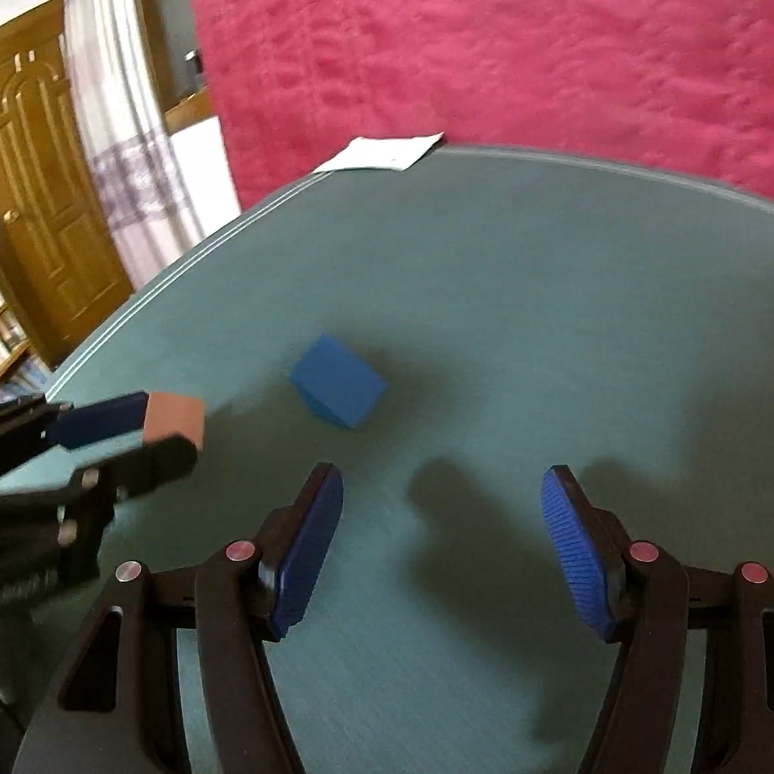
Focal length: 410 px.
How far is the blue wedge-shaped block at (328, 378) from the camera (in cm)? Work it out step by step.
Actual size ≈ 4.0 cm
Edges: (301, 357), (371, 412)
Apparent size = sqrt((371 - 301)^2 + (412 - 357)^2) = 89 px
Depth = focal length * actual size / apparent size = 410 * 4.0 / 89 = 18.4 cm
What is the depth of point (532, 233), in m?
0.28
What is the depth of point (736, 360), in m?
0.17
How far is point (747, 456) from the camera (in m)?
0.13
